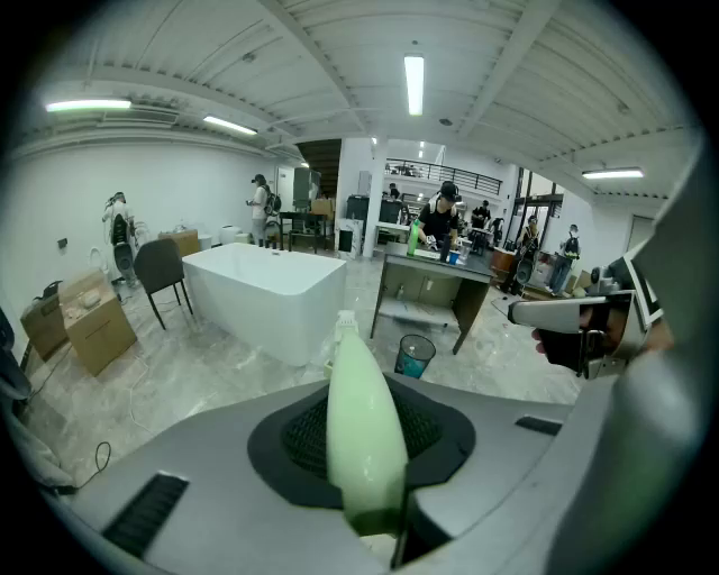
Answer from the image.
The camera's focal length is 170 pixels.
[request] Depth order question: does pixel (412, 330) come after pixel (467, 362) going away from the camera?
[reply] yep
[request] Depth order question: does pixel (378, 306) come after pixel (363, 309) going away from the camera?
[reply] nope
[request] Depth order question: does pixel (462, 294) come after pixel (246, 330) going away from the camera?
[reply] yep
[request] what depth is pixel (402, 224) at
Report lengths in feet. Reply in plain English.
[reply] The image puts pixel (402, 224) at a depth of 11.2 feet.
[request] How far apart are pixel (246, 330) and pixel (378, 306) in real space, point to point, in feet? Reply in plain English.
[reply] In the real scene, pixel (246, 330) and pixel (378, 306) are separated by 3.3 feet, point to point.
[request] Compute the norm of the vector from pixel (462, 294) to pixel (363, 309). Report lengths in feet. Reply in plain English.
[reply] In the real scene, pixel (462, 294) and pixel (363, 309) are separated by 3.3 feet, point to point.
